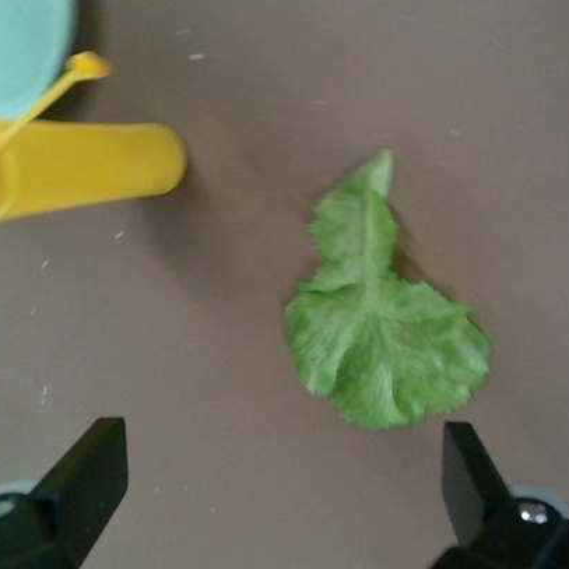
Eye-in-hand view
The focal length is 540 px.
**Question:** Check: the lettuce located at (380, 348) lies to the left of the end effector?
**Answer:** No

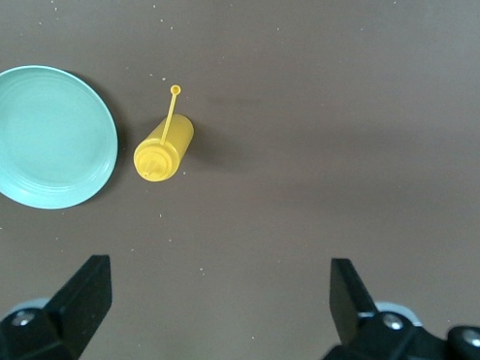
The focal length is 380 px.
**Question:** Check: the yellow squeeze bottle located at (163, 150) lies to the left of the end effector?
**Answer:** Yes

